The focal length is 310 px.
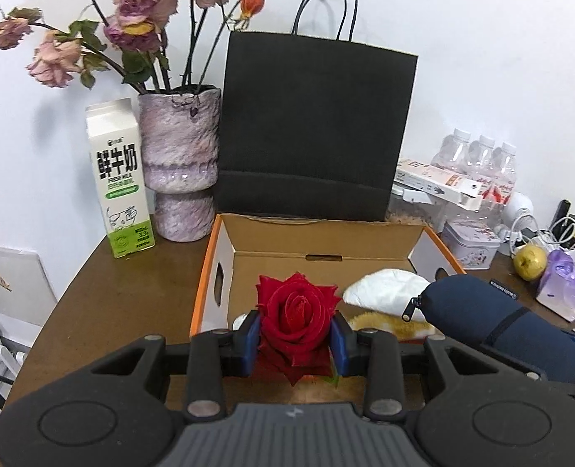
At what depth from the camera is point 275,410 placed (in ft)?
0.189

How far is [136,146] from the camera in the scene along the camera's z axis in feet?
1.250

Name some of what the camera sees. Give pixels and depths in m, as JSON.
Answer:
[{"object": "cardboard box", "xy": [223, 256], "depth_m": 0.404}, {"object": "worktop", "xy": [130, 289], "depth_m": 0.384}, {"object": "red rose", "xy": [295, 319], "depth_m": 0.136}]

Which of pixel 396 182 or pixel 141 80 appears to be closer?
pixel 141 80

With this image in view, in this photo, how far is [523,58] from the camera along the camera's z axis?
400 mm

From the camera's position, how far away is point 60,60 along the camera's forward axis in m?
0.237

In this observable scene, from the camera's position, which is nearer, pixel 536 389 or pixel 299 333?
pixel 536 389

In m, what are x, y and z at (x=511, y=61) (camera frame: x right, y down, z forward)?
(0.426, -0.336, 0.408)

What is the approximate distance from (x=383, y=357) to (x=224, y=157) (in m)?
0.388

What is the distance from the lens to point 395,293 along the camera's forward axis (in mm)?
332

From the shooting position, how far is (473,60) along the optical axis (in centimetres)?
42.1

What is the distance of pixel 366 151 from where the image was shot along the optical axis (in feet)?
1.338

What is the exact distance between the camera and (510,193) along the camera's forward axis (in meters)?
0.507

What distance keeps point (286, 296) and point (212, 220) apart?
1.264 ft

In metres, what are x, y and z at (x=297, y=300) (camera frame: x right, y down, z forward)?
(0.005, 0.031, 0.140)

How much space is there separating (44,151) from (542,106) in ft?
3.510

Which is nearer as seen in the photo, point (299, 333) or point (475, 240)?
point (299, 333)

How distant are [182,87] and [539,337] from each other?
0.458 m
